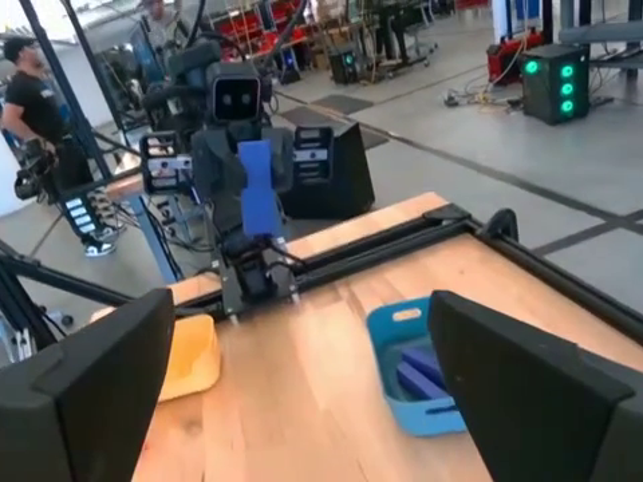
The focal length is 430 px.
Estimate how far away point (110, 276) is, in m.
2.865
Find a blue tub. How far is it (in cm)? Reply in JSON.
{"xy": [427, 417], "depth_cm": 40.8}
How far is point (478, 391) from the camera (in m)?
0.086
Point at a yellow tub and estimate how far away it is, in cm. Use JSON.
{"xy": [192, 375], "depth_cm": 56.8}
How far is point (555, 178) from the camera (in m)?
2.459
